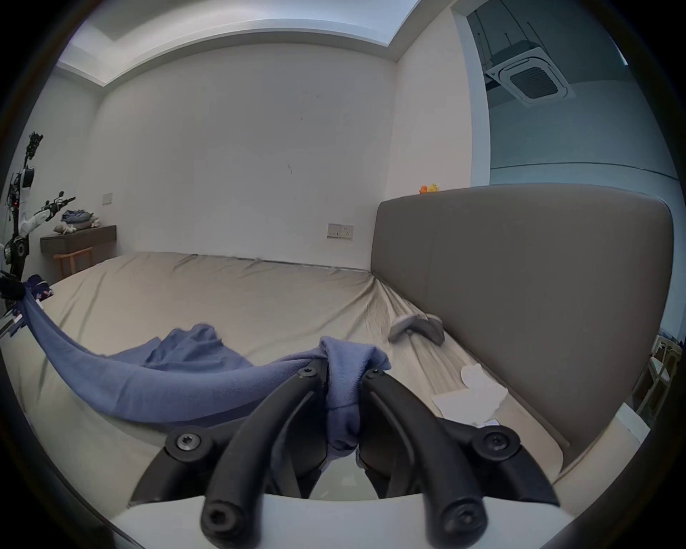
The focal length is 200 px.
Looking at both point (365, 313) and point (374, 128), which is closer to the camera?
point (365, 313)

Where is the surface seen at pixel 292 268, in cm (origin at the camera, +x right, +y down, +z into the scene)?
(-30.8, -3.9, 121.0)

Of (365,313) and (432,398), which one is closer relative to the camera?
(432,398)

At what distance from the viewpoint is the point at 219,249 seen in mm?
1231

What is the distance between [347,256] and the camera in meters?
1.423

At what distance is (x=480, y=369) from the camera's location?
38.5cm

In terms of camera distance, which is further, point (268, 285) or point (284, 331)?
point (268, 285)

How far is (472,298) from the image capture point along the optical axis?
1.630ft

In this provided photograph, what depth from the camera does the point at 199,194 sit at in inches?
43.18

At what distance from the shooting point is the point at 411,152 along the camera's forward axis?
0.970m

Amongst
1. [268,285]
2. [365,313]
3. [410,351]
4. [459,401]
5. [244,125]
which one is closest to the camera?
[459,401]

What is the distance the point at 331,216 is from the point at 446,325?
1.011m

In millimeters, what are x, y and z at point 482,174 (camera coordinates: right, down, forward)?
(530, -383, 589)

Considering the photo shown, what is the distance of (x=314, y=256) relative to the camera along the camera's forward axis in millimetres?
1381

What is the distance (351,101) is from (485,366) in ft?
5.478

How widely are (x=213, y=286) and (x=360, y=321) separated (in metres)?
0.631

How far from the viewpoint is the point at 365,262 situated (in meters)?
1.459

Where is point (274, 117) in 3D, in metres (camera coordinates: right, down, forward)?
(-0.465, -1.074, 1.054)

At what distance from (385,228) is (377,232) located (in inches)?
5.15

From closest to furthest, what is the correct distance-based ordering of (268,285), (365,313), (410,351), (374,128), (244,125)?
(410,351) < (365,313) < (268,285) < (244,125) < (374,128)

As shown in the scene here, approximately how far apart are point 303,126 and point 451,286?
131.6 cm

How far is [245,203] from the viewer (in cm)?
119.3

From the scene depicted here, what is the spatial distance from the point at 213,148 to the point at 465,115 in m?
1.480
